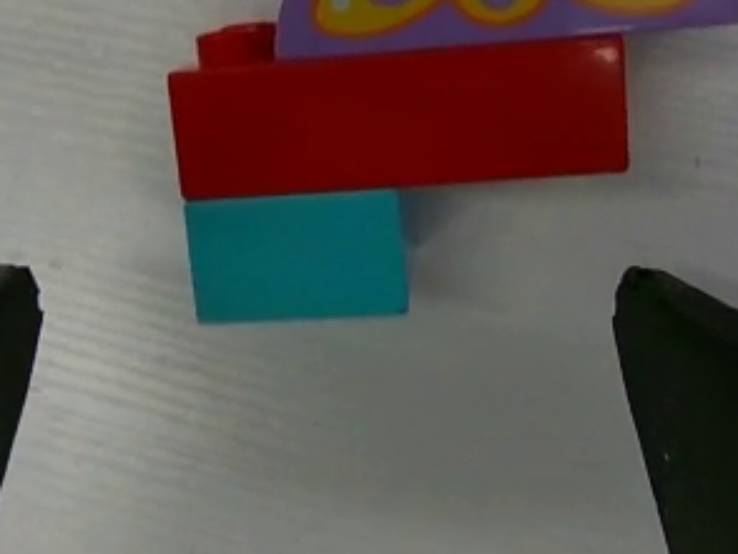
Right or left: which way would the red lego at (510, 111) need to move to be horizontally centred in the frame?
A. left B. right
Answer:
A
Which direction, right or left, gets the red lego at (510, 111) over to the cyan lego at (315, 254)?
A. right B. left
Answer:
B
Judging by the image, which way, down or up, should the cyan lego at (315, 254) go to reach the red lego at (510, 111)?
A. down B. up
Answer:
B
